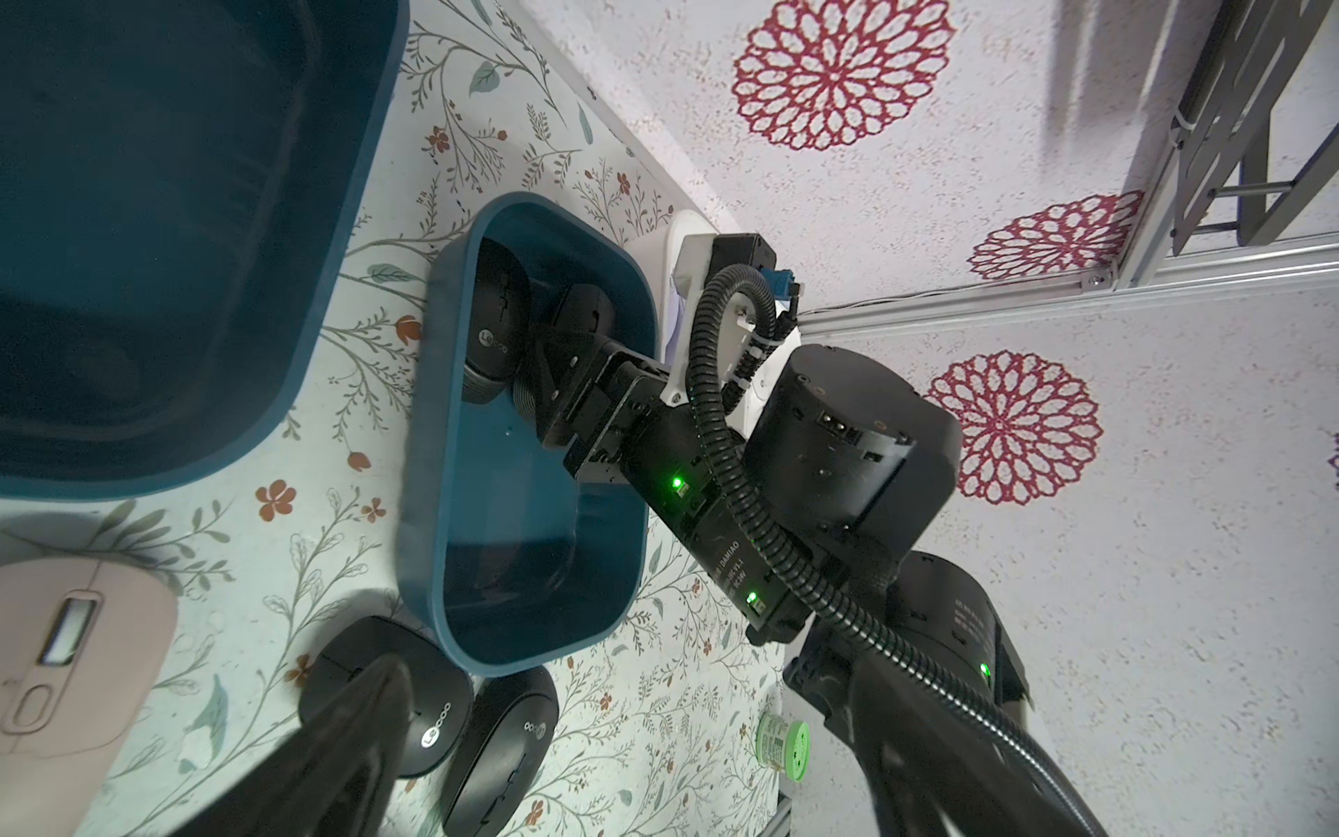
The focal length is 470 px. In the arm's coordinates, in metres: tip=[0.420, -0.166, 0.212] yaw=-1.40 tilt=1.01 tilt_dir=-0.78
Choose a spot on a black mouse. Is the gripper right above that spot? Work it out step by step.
Black mouse: pixel (429, 745)
Spot straight below the gripper: (291, 544)
Gap right in the picture ≈ -0.037 m (measured in the arm's xy plane; from this camera angle, the point appears right of the landing spot)
Gap up in the picture ≈ -0.001 m
Picture right, in the arm's axes = (cos(yaw), sin(yaw)) = (cos(-1.40), sin(-1.40)) = (0.170, -0.985)
Picture up, in the arm's axes = (-sin(yaw), cos(yaw)) = (0.985, 0.170)
Move = gap right × picture right + gap up × picture up = -0.037 × (0.170, -0.985) + (-0.001) × (0.985, 0.170) = (-0.007, 0.036) m
Target = tip + move = (0.420, -0.166) + (-0.007, 0.036) = (0.413, -0.130) m
Distance to move = √((-0.007)² + 0.036²) = 0.037 m
Lined up (within 0.02 m)? 0.037 ≥ 0.02, so no
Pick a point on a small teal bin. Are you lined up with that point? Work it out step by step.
Small teal bin: pixel (518, 547)
Spot straight below the gripper: (291, 544)
Gap right in the picture ≈ 0.130 m
Gap up in the picture ≈ -0.023 m
Picture right, in the arm's axes = (cos(yaw), sin(yaw)) = (cos(-1.40), sin(-1.40)) = (0.170, -0.985)
Picture up, in the arm's axes = (-sin(yaw), cos(yaw)) = (0.985, 0.170)
Move = gap right × picture right + gap up × picture up = 0.130 × (0.170, -0.985) + (-0.023) × (0.985, 0.170) = (-0.001, -0.132) m
Target = tip + move = (0.420, -0.166) + (-0.001, -0.132) = (0.419, -0.298) m
Distance to move = √((-0.001)² + (-0.132)²) = 0.132 m
Lined up (within 0.02 m)? 0.132 ≥ 0.02, so no
